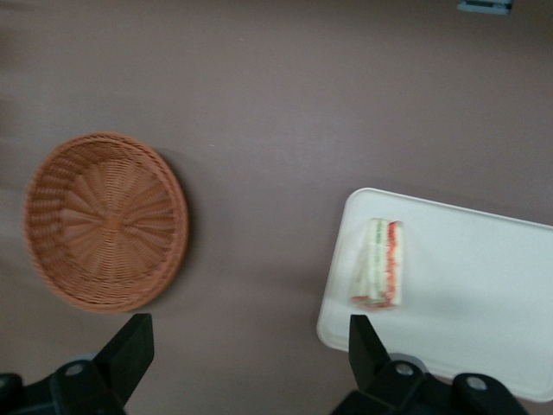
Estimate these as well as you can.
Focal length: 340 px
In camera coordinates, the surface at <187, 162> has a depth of 23 inches.
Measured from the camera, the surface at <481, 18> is 20 inches away.
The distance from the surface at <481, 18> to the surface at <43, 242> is 31 inches.
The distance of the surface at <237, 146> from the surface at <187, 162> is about 4 inches.
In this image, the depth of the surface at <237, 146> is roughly 22 inches.
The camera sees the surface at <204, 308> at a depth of 23 inches.
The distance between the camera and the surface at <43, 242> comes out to 23 inches.
